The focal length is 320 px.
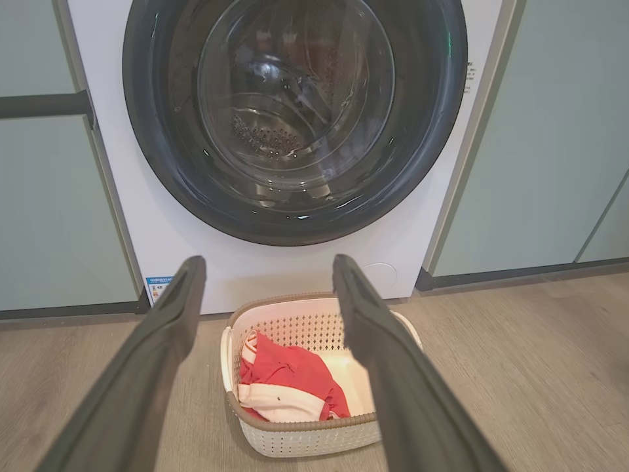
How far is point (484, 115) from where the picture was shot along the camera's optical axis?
586 millimetres

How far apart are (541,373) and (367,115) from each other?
24.94 inches

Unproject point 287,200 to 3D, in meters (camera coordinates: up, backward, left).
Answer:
(0.063, -0.564, 0.048)

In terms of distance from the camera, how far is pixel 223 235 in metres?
0.602

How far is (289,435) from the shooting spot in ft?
1.456

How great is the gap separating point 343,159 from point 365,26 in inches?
7.91

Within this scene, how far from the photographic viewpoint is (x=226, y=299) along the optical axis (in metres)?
0.701

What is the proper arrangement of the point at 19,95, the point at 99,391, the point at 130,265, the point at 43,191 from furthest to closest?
the point at 130,265 → the point at 43,191 → the point at 19,95 → the point at 99,391

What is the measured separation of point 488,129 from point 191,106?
1.679 ft

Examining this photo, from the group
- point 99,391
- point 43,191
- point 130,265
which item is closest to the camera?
point 99,391

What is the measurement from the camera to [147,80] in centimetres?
40.3

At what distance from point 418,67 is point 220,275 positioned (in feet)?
1.670

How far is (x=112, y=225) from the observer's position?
21.41 inches

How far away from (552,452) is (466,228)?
0.420 m

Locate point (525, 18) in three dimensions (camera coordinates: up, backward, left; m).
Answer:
(0.333, -0.501, -0.323)

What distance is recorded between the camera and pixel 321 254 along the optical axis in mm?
682

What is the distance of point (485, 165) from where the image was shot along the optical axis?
644 millimetres

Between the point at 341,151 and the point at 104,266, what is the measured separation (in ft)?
1.633

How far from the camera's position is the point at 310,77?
1.606 ft

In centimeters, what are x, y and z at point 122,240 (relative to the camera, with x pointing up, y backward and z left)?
(-0.9, -56.7, 35.6)

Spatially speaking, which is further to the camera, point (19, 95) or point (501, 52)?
point (501, 52)

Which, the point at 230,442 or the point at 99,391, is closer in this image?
the point at 99,391
